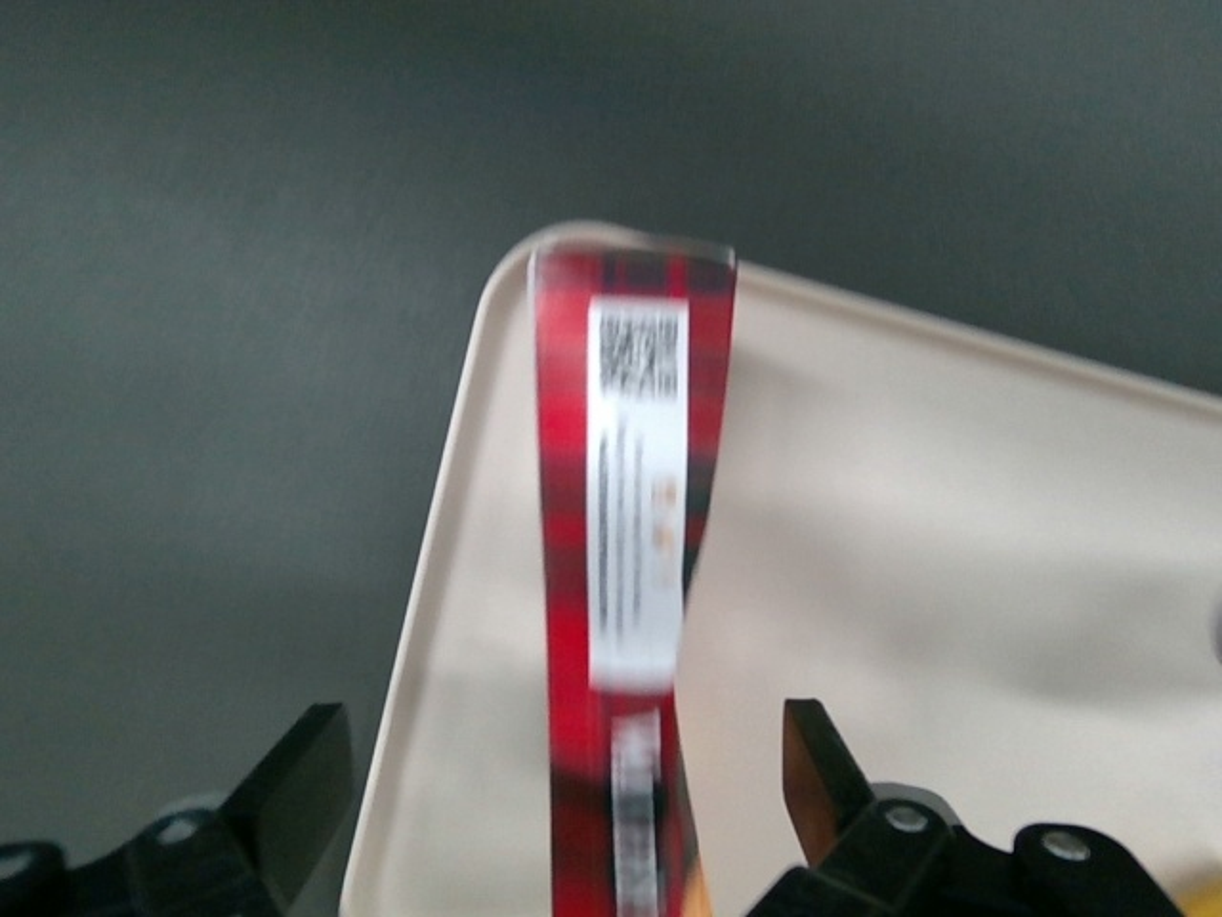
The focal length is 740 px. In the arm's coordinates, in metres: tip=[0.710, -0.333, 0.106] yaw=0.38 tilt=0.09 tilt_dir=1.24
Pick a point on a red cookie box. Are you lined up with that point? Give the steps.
Red cookie box: at (631, 633)
Spot straight below the gripper: (561, 705)
Gap right in the image: about 0.013 m
Gap up in the image: about 0.025 m
Image right, in the arm's axes = (cos(yaw), sin(yaw)) = (cos(0.38), sin(0.38)) = (0.929, 0.371)
Image up, in the arm's axes = (-sin(yaw), cos(yaw)) = (-0.371, 0.929)
Move = gap right * image right + gap up * image up = 0.013 * (0.929, 0.371) + 0.025 * (-0.371, 0.929) = (0.003, 0.028) m
Goal = tip + move = (0.710, -0.333) + (0.003, 0.028) = (0.713, -0.305) m
Length of the move = sqrt(0.003^2 + 0.028^2) = 0.028 m
Lined up (within 0.02 m)? 0.028 >= 0.02, so no
